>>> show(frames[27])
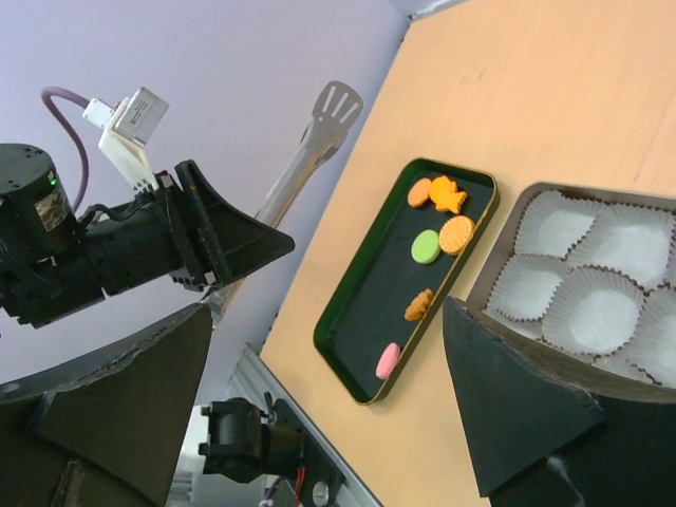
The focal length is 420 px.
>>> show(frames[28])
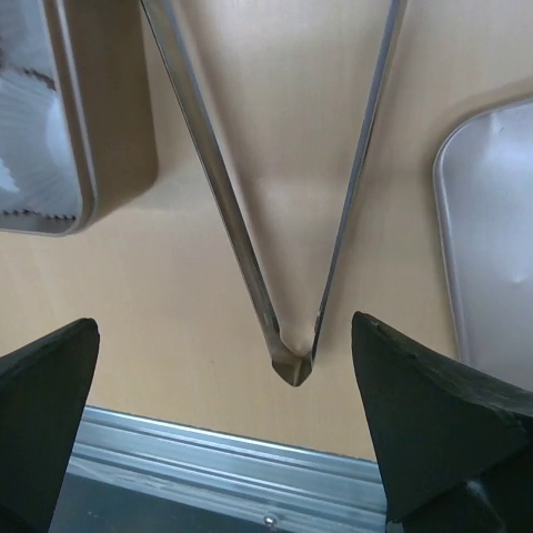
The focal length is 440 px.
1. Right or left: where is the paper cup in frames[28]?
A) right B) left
B)
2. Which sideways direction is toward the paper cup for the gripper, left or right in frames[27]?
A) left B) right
B)
